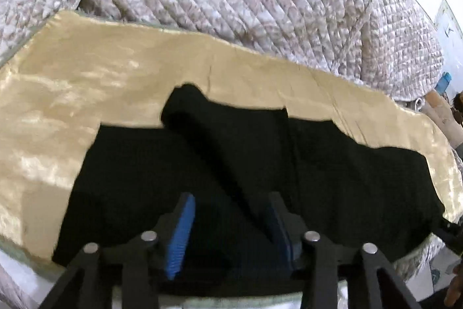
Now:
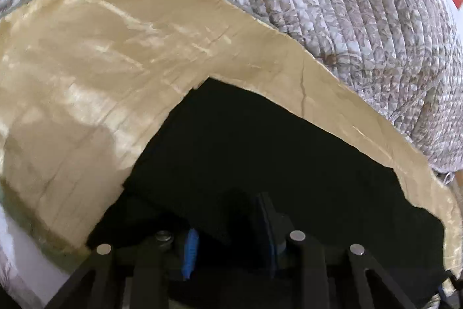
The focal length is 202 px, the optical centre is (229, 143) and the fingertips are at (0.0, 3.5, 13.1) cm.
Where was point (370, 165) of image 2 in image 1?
[299, 125]
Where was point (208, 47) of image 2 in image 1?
[117, 80]
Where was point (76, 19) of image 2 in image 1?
[12, 100]
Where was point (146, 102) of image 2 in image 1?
[70, 150]
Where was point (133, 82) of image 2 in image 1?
[60, 139]
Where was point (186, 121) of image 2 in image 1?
[103, 153]
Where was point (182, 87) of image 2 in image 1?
[95, 127]
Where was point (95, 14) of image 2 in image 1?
[23, 90]
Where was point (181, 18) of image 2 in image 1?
[91, 62]
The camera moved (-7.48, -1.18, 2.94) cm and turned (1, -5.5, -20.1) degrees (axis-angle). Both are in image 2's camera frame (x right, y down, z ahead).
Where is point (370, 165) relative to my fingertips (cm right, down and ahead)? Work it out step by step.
Match in image 1: (299, 125)
Lens distortion: too large to triangulate
Estimated depth ≈ 23.3 cm
Right of the camera ≈ 19.9 cm
Down from the camera ≈ 3.1 cm
Offset = (right, down, depth) - fingertips = (19.9, 3.1, 23.3) - (0.0, 3.5, 13.1) = (19.9, -0.4, 10.2) cm
If I closed now, would that point be between the fingertips? no
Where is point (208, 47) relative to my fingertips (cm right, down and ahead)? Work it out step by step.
Match in image 1: (117, 80)
Lens distortion: too large to triangulate
Estimated depth ≈ 24.3 cm
Right of the camera ≈ -2.7 cm
Down from the camera ≈ -12.5 cm
Offset = (right, down, depth) - fingertips = (-2.7, -12.5, 24.3) - (0.0, 3.5, 13.1) = (-2.7, -16.0, 11.2) cm
If I closed now, would that point be between the fingertips? no
